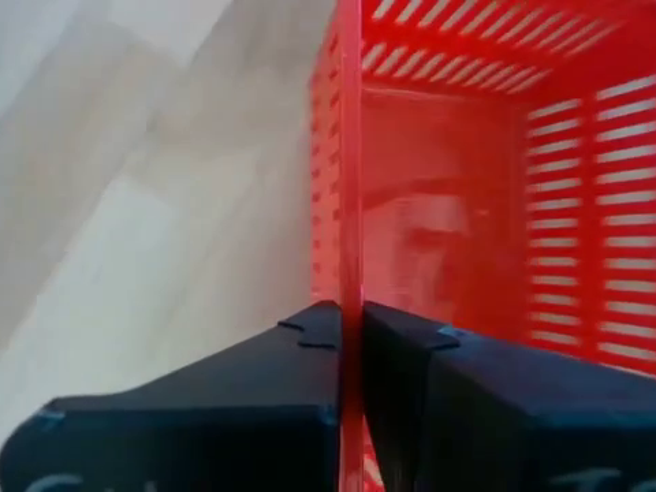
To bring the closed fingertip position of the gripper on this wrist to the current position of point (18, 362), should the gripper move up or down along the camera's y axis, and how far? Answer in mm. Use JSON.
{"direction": "down", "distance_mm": 24}

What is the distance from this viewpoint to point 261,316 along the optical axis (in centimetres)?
17.1

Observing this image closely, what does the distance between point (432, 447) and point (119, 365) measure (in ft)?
0.47

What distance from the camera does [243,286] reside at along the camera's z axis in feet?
0.56

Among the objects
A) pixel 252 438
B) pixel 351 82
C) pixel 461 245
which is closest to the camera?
pixel 252 438

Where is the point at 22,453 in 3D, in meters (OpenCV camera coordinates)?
(-0.024, 0.016, 0.032)

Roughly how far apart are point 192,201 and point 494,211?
0.419 feet

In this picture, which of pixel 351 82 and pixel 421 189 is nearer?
pixel 351 82

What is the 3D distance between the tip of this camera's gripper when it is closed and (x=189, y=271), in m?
0.08

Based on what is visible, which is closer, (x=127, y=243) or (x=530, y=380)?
(x=530, y=380)

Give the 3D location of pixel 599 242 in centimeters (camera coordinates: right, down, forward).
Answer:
(10.4, -0.1, 17.5)

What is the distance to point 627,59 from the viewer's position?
6.45 inches

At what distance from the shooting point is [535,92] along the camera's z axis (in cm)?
19.5

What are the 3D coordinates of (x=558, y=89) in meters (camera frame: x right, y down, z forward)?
(0.095, -0.065, 0.187)

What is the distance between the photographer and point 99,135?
0.536ft

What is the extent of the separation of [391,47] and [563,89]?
3.04 inches

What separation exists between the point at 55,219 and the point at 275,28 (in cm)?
11.3

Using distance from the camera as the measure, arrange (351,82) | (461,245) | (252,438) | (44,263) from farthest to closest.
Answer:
(461,245), (44,263), (351,82), (252,438)

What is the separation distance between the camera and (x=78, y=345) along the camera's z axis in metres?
0.16

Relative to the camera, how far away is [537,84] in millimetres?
190

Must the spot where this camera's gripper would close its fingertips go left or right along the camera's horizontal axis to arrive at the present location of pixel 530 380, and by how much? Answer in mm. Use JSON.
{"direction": "right", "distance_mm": 18}

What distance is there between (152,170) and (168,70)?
40mm

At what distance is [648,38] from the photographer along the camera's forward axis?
157mm

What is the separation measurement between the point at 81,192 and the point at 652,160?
20.6cm

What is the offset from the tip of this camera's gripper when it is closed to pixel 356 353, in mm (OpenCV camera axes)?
(2, 2, -22)

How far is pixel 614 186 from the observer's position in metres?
0.17

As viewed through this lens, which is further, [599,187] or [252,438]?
[599,187]
